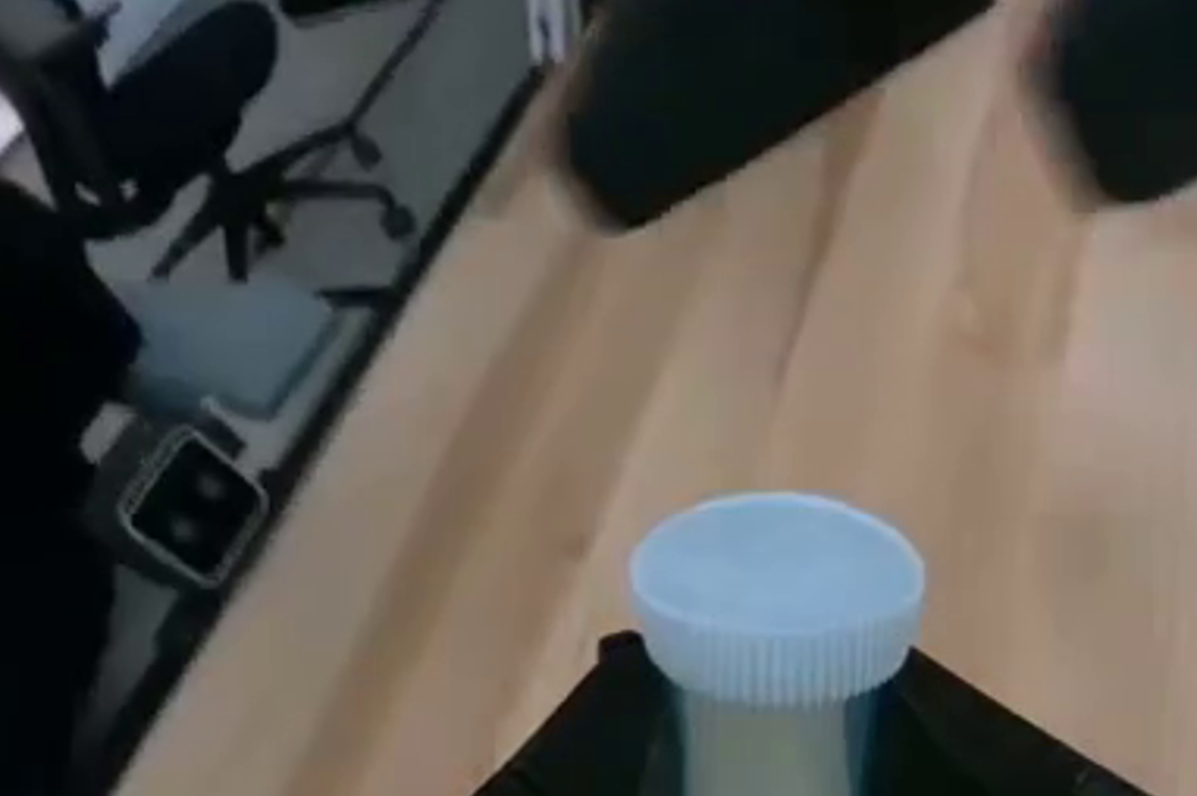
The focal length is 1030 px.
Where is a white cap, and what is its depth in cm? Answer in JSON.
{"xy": [775, 575], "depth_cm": 8.8}
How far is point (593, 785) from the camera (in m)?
0.074
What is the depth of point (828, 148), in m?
0.403
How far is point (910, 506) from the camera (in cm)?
28.8
